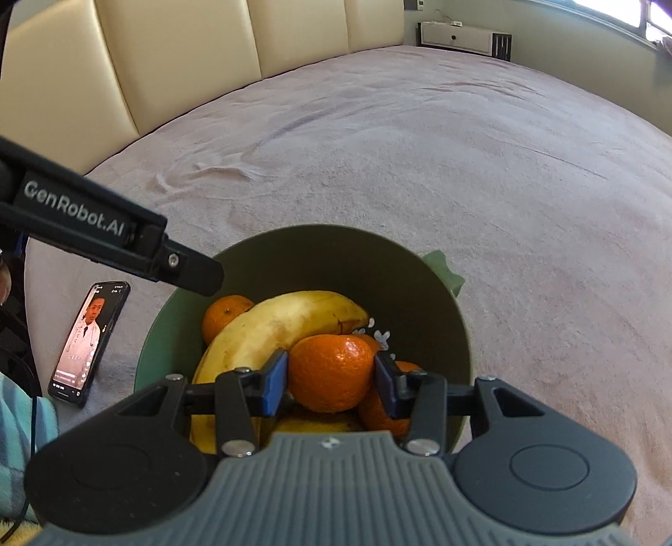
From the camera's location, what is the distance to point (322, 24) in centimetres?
89.9

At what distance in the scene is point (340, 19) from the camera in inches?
36.65

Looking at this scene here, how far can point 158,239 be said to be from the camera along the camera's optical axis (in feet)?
0.28

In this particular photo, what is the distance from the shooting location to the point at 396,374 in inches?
4.14

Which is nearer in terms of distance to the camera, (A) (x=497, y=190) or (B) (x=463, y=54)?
(A) (x=497, y=190)

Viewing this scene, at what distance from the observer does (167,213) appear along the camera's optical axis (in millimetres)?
397

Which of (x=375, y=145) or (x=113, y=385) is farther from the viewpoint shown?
(x=375, y=145)

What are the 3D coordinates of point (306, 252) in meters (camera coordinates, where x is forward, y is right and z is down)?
(0.222, -0.018, -0.022)

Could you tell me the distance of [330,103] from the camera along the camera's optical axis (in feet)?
2.03

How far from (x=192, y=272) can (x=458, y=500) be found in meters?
0.13

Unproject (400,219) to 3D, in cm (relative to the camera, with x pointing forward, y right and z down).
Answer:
(32.8, 7.4, -6.9)

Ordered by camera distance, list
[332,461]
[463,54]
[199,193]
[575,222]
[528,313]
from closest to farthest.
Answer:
[332,461] < [528,313] < [575,222] < [199,193] < [463,54]

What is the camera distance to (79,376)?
0.762ft

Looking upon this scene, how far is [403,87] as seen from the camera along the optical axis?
0.68 m

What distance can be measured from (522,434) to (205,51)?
104.9 cm

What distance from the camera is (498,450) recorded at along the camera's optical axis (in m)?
0.05

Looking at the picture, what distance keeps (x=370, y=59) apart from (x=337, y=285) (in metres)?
1.14

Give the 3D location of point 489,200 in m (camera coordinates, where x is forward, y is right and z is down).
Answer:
(0.338, 0.191, -0.101)

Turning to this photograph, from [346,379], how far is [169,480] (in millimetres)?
91

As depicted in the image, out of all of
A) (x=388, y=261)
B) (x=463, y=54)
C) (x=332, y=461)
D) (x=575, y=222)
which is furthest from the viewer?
(x=463, y=54)

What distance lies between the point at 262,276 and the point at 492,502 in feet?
0.69

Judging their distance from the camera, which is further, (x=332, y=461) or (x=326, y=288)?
(x=326, y=288)

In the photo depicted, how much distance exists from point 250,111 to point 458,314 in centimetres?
71.4
